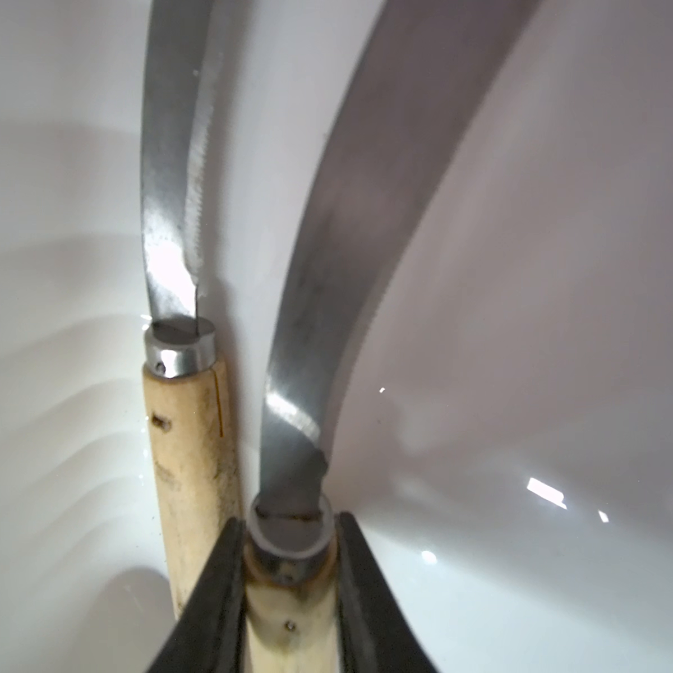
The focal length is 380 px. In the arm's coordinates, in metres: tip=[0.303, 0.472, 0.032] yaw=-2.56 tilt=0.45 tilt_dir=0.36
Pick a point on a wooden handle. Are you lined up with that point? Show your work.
Wooden handle: pixel (195, 459)
Spot straight below the gripper: (295, 541)
Gap right in the picture ≈ -0.026 m
Gap up in the picture ≈ 0.018 m
Picture right, in the arm's axes = (cos(yaw), sin(yaw)) = (cos(-2.56), sin(-2.56)) = (-0.836, -0.549)
Picture up, in the arm's axes = (-sin(yaw), cos(yaw)) = (0.549, -0.836)
Move = gap right × picture right + gap up × picture up = -0.026 × (-0.836, -0.549) + 0.018 × (0.549, -0.836) = (0.032, -0.001) m
Goal = tip + move = (0.303, 0.472) + (0.032, -0.001) = (0.335, 0.471) m
Distance to move = √(0.032² + (-0.001)²) = 0.032 m
Lined up (within 0.02 m)? 0.032 ≥ 0.02, so no
